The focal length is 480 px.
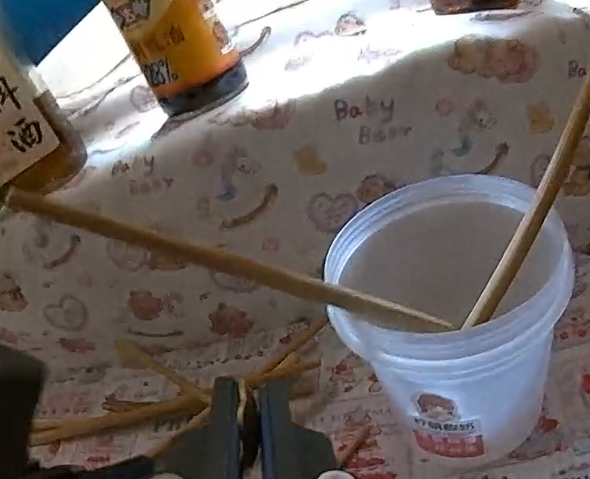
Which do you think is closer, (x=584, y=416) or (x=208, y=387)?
(x=584, y=416)

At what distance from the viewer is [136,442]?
28.1cm

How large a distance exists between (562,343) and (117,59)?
33.1 cm

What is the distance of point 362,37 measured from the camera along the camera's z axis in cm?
27.8

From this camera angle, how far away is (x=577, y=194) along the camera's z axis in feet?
0.843

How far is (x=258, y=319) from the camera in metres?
0.323

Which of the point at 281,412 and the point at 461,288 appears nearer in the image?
the point at 281,412

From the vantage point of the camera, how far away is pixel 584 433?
0.184 metres

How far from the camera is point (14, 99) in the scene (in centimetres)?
25.4

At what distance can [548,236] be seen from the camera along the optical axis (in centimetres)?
16.5

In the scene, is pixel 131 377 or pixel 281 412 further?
pixel 131 377

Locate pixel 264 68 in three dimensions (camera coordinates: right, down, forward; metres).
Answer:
(-0.018, -0.111, 0.297)

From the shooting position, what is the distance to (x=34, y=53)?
284 mm

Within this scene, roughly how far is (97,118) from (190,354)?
0.659 feet

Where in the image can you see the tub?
(456, 358)

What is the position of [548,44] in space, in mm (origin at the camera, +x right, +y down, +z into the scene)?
(133, -102, 209)

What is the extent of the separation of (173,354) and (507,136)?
271 millimetres

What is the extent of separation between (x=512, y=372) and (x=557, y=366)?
0.302 ft
